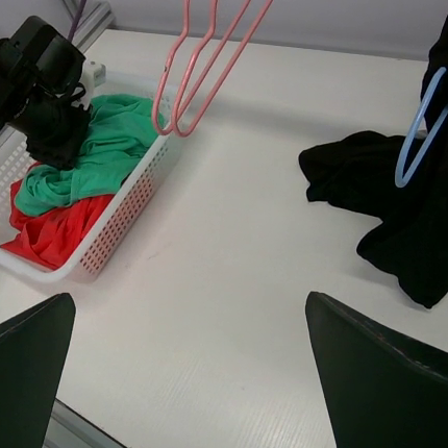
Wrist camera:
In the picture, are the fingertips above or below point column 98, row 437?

Above

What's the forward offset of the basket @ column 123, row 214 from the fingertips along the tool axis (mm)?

324

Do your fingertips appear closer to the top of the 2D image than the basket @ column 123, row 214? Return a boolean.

False

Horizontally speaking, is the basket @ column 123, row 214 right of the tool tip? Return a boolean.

False

